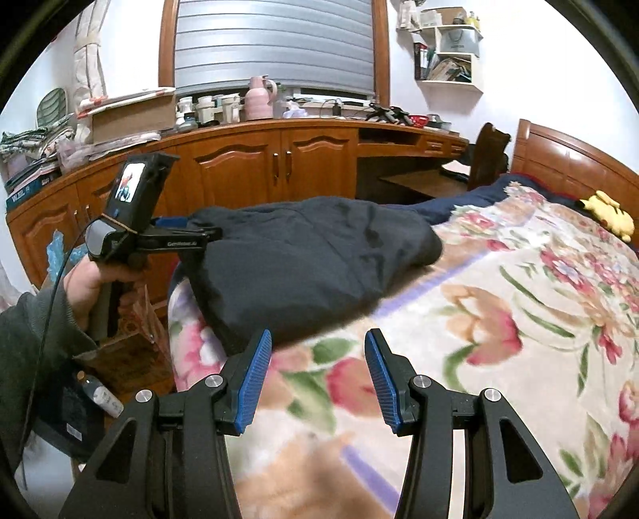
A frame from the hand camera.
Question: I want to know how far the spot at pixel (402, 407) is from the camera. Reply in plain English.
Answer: The spot at pixel (402, 407) appears at a camera distance of 6.3 centimetres.

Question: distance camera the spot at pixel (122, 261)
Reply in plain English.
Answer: The range from the camera to the spot at pixel (122, 261) is 17.8 centimetres.

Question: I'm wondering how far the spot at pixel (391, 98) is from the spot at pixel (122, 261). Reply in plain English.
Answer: A string stretched from the spot at pixel (122, 261) to the spot at pixel (391, 98) would measure 203.0 centimetres.

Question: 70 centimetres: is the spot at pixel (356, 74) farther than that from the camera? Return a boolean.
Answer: True

